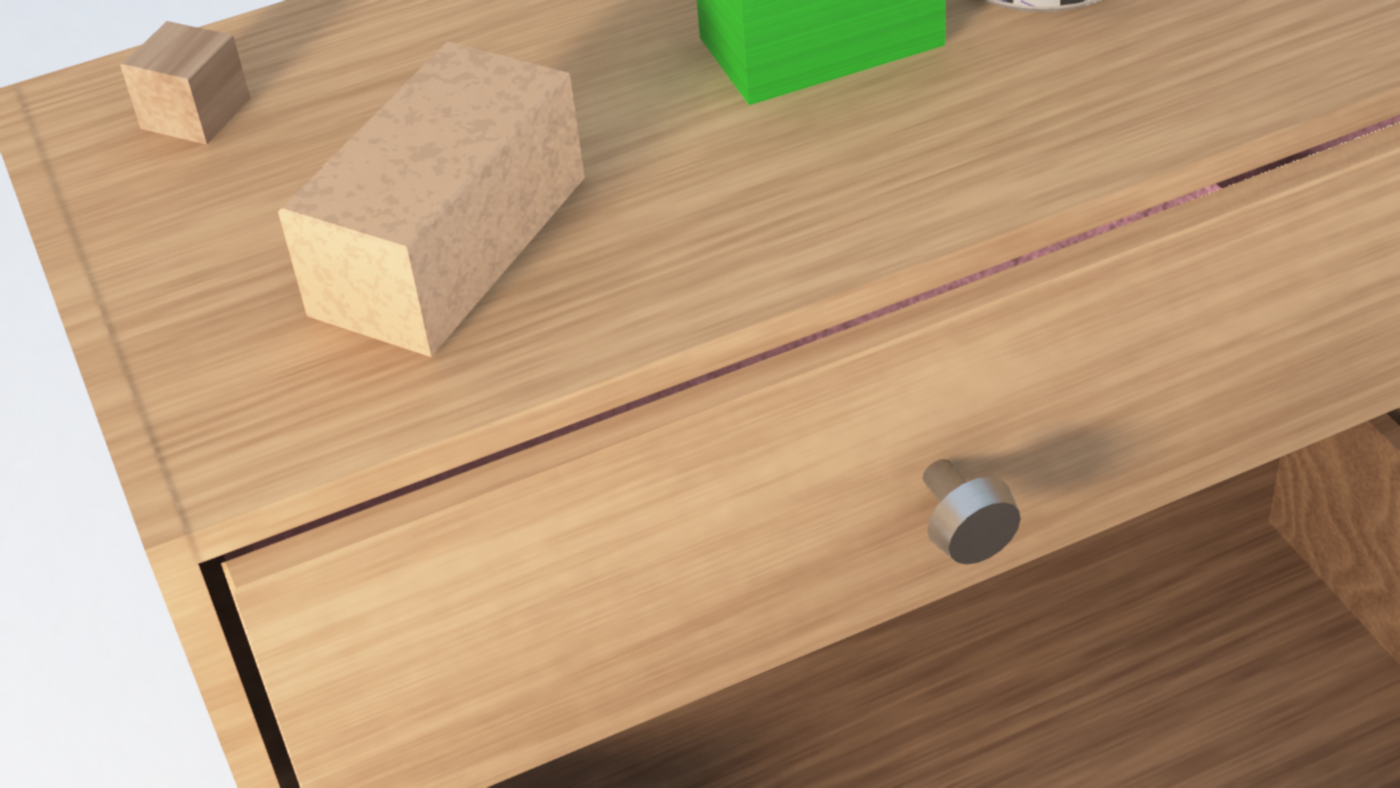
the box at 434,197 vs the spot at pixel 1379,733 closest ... the box at 434,197
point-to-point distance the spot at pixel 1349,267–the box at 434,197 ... 0.29 metres
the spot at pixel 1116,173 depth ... 0.61 metres
